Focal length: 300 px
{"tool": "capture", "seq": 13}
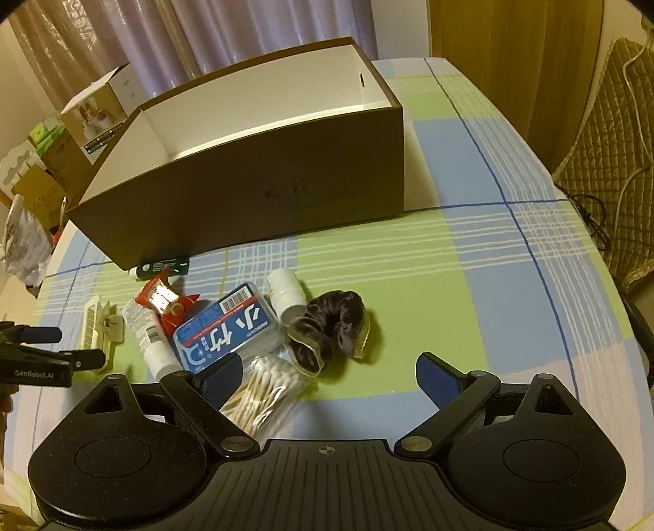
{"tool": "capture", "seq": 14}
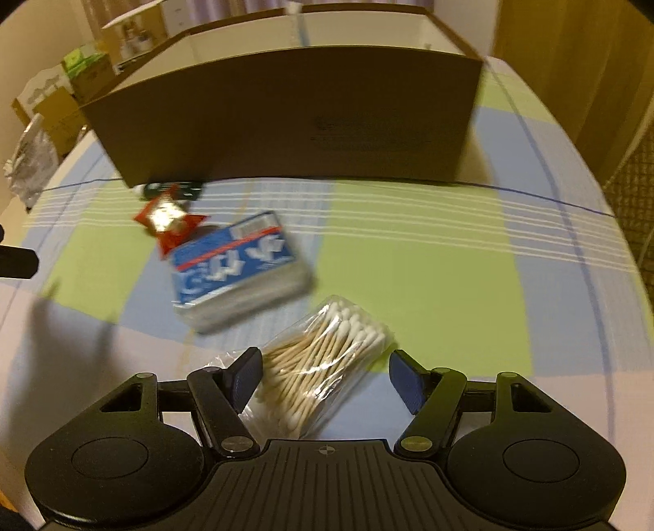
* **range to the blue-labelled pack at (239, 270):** 17cm
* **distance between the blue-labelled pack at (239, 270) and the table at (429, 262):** 13cm
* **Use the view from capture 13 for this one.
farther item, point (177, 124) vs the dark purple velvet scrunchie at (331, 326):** Point (177, 124)
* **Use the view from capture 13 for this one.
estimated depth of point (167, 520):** 3cm
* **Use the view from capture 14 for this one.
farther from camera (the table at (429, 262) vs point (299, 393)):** The table at (429, 262)
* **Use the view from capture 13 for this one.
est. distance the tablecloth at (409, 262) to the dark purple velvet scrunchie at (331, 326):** 9cm
